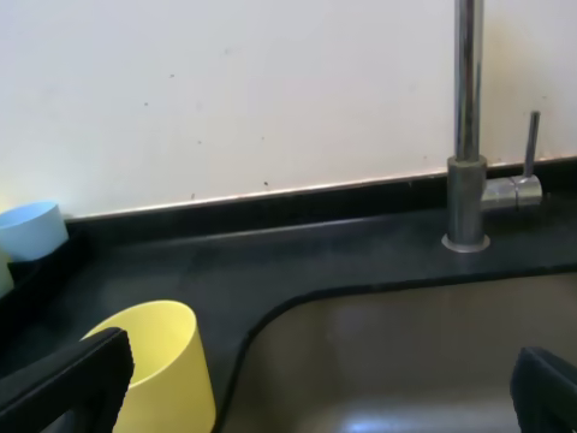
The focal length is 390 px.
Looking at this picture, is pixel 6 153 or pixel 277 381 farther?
pixel 6 153

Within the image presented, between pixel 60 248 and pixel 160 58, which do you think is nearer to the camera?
pixel 160 58

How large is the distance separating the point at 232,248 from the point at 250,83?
0.198 meters

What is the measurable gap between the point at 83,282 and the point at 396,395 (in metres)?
0.386

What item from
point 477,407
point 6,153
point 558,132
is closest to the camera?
point 477,407

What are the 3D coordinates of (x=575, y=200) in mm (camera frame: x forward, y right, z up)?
(441, 343, 20)

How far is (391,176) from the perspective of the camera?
0.487m

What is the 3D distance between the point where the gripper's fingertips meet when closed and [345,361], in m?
0.284

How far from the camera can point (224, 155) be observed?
19.77 inches

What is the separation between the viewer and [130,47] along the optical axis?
0.460 meters

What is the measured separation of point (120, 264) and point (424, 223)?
0.386m

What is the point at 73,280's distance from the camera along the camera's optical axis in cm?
50.4

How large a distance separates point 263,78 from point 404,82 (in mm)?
161

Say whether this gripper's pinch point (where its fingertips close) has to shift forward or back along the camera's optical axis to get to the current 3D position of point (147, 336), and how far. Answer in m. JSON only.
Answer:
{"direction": "forward", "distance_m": 0.190}

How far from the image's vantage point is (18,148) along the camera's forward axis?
1.736ft

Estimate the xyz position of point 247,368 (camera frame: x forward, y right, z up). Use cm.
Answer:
(32.1, -3.3, -12.3)

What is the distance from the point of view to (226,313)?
1.269ft

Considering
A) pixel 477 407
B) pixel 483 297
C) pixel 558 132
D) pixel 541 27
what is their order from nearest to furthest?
pixel 477 407
pixel 483 297
pixel 541 27
pixel 558 132

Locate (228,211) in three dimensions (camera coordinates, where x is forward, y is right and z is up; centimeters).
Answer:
(51.8, -7.5, 0.7)

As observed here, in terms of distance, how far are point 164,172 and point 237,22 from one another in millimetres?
205

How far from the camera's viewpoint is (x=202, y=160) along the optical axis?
50.8 centimetres

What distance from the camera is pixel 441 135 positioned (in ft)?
1.505

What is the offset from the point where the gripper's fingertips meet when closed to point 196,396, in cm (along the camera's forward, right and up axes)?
(14.9, -6.5, -7.5)

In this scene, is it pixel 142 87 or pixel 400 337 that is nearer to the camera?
pixel 400 337

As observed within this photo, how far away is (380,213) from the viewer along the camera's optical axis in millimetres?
493

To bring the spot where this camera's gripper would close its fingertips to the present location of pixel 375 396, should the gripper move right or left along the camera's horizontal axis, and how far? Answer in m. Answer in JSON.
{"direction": "right", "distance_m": 0.071}

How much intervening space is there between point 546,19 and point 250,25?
0.317 m
